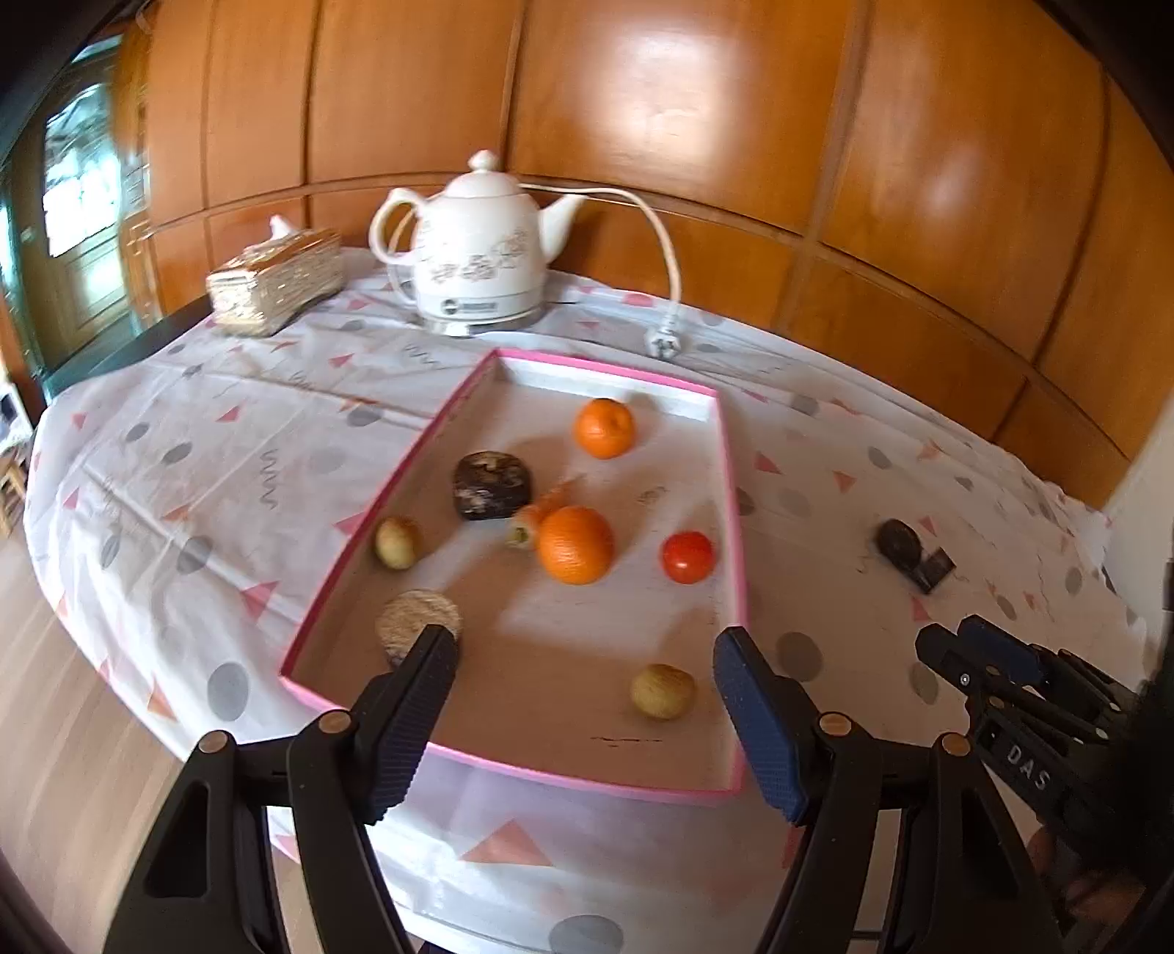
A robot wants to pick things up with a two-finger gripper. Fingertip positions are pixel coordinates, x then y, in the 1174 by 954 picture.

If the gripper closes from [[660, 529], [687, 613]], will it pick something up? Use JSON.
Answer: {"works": true}

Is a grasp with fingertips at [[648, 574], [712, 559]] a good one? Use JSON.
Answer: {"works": false, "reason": "blocked"}

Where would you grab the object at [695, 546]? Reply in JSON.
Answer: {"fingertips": [[672, 529], [687, 613]]}

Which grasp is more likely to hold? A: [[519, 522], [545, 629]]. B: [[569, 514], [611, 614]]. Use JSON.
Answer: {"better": "B", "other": "slips"}

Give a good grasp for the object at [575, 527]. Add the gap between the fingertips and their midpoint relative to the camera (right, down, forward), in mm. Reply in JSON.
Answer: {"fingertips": [[527, 540], [616, 597]], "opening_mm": 55, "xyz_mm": [-7, 28, 225]}

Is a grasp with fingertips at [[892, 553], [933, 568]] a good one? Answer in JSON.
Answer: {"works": false, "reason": "finger_hits_object"}

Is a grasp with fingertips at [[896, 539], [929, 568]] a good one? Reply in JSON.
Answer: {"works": false, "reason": "too_narrow"}

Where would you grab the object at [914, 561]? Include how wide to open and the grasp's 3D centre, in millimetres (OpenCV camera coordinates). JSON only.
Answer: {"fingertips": [[876, 521], [948, 586]], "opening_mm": 82, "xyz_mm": [256, 33, 280]}

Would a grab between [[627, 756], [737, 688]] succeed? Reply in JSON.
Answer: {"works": false, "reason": "slips"}

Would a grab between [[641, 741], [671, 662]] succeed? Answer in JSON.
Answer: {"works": true}

